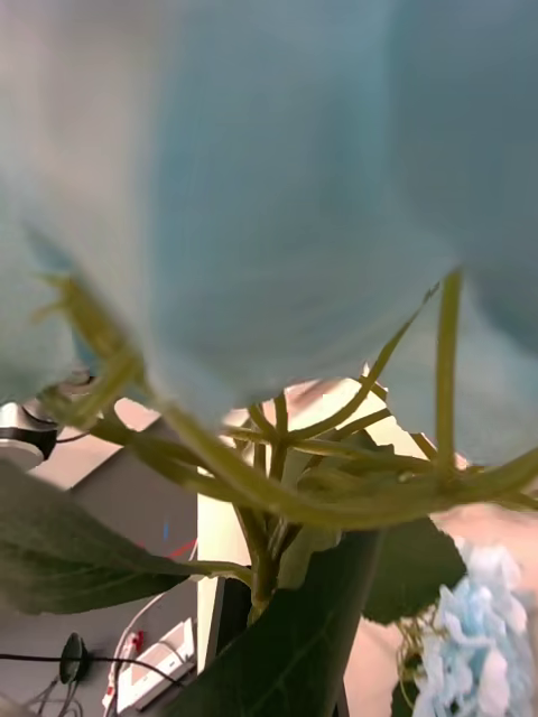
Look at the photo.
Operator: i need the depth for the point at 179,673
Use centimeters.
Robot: 147.0 centimeters
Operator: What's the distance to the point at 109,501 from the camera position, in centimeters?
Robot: 270.7 centimeters
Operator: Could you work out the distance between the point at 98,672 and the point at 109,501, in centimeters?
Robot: 106.8 centimeters
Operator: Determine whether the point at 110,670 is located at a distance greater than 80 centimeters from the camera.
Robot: yes
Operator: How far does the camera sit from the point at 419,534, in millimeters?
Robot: 316 millimeters
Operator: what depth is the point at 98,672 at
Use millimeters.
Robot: 1754 millimeters
